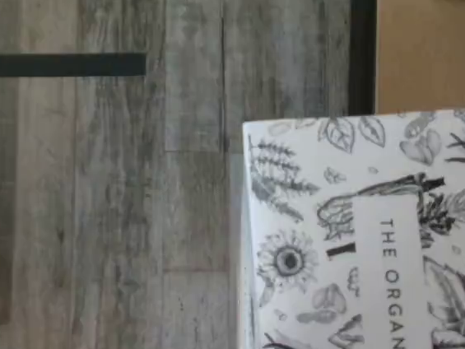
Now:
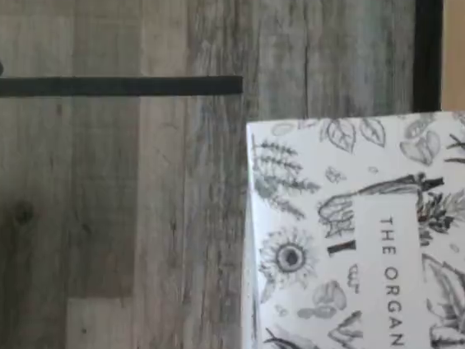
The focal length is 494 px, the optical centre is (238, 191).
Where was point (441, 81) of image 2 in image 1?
[375, 58]
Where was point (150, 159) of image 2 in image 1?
[31, 154]
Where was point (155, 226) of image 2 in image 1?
[37, 236]
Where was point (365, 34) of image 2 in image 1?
[293, 5]
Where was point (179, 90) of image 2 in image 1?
[67, 70]
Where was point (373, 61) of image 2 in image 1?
[302, 37]
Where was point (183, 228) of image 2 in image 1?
[73, 238]
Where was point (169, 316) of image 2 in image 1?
[55, 346]
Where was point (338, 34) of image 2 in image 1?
[261, 5]
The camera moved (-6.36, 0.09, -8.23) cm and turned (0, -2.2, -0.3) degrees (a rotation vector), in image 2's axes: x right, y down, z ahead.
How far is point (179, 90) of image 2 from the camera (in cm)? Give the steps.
Match in image 1: (67, 70)
Lens distortion: small
With the camera's turn undone = (67, 70) rotated by (0, 2.2, 0.3) degrees = (89, 71)
Parallax in x = 89 - 179 = -90 px
Pixels from centre = 89 - 238 = -149 px
Depth = (focal length × move right - pixels from centre × move ahead) / parallax = (494 × (-6.36) - (-149) × (-8.23)) / (-90) = (-3141.84 - 1226.27) / (-90) = -4368.11 / (-90) = 48.5 cm
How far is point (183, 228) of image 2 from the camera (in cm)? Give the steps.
Match in image 1: (73, 238)
Lens distortion: small
With the camera's turn undone = (73, 238) rotated by (0, 2.2, 0.3) degrees = (94, 237)
Parallax in x = 94 - 183 = -89 px
Pixels from centre = 94 - 238 = -144 px
Depth = (focal length × move right - pixels from centre × move ahead) / parallax = (494 × (-6.36) - (-144) × (-8.23)) / (-89) = (-3141.84 - 1185.12) / (-89) = -4326.96 / (-89) = 48.6 cm
